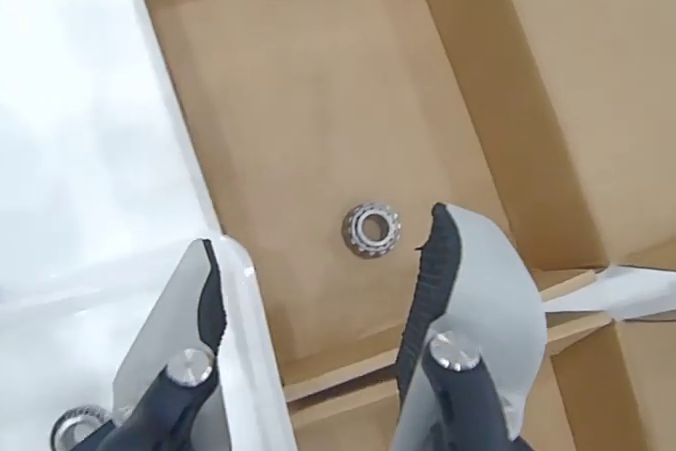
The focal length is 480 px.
Q1. Am I right that the metal roller bearing at column 370, row 229 is wider than 8 centimetres? Answer yes or no.
A1. No.

Q2. Estimate the camera's range to the metal roller bearing at column 370, row 229. Reply in plain English.
A2. About 32.7 centimetres.

